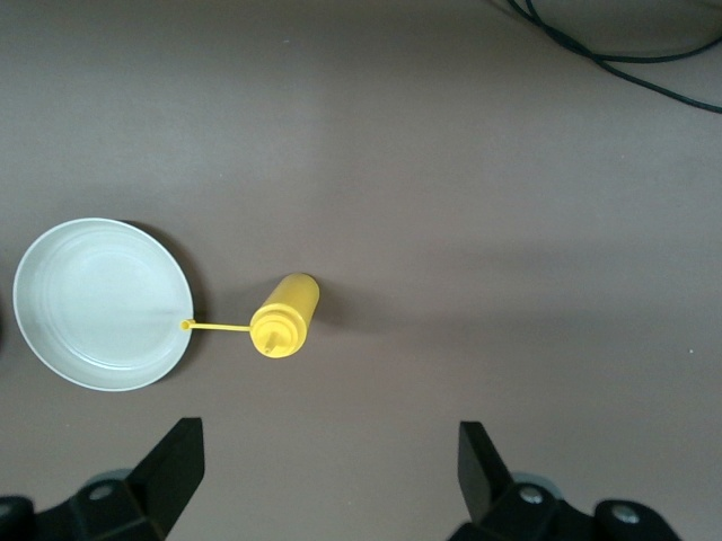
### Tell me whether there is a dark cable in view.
Yes, a dark cable is in view at the top right.

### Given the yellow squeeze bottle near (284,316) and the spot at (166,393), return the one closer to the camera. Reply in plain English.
The yellow squeeze bottle near (284,316), by the look of it.

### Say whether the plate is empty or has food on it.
Empty of food

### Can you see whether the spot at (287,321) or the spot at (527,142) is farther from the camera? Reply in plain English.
The spot at (527,142), I'd say.

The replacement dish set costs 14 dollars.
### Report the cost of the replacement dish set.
The replacement dish set costs 14 dollars.

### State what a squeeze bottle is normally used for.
It is normally used for holding and dispensing sauces or condiments.

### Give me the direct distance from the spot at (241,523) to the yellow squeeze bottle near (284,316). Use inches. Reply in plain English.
Somewhere around 14.4 inches.

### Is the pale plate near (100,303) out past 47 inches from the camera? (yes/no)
No.

